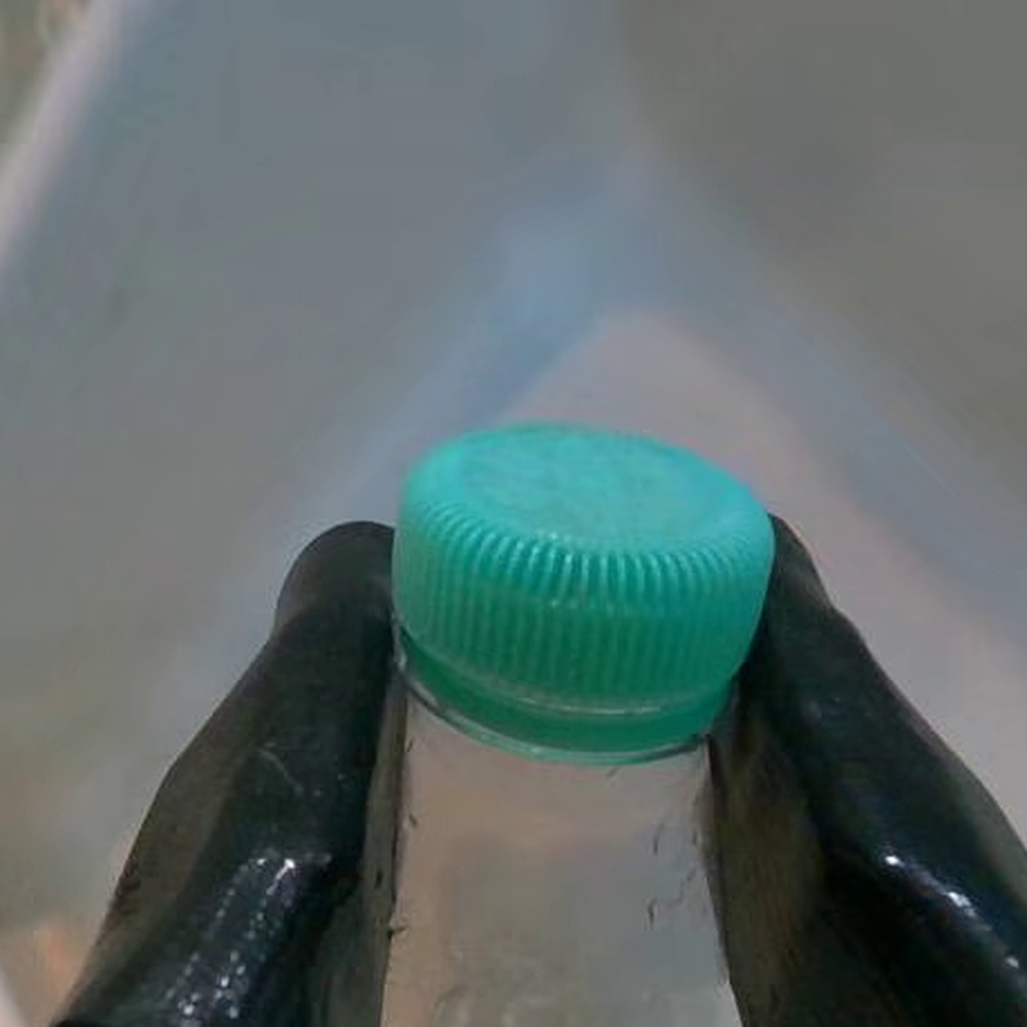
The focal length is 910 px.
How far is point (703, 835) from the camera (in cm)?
7.8
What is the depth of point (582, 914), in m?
0.082
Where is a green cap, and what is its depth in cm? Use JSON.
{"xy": [580, 569], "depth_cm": 6.3}
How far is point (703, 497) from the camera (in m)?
0.076
